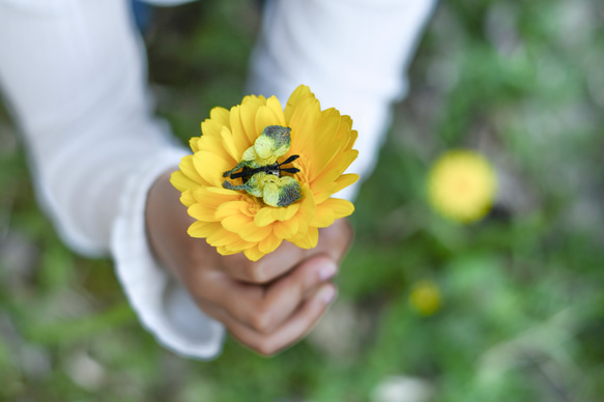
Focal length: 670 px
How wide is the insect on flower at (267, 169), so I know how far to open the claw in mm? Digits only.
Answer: 27
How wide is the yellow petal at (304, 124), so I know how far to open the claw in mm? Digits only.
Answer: 9
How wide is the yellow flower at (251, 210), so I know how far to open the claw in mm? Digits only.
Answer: 63
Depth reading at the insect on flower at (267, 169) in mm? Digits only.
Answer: 227
